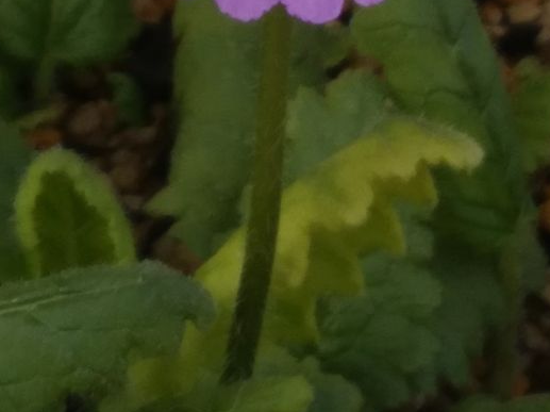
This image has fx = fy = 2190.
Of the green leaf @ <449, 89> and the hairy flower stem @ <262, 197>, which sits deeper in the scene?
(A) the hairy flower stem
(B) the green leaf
(B)
